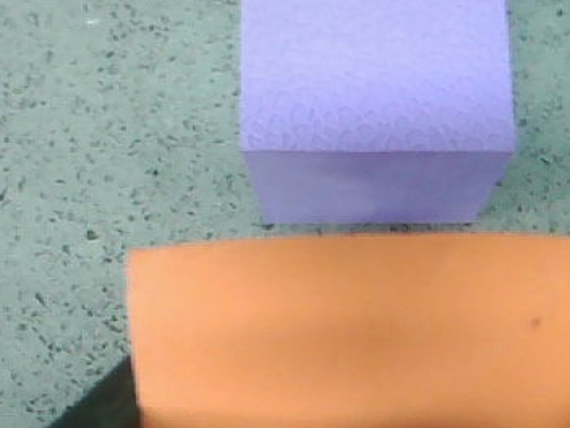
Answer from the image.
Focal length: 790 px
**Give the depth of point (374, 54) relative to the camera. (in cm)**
Roughly 18 cm from the viewpoint.

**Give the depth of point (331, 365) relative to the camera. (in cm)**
Roughly 10 cm from the viewpoint.

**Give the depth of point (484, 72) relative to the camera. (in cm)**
Roughly 17 cm from the viewpoint.

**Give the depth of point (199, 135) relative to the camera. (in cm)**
Roughly 24 cm from the viewpoint.

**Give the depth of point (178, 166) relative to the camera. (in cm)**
Roughly 24 cm from the viewpoint.

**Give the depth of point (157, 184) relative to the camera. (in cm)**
Roughly 23 cm from the viewpoint.

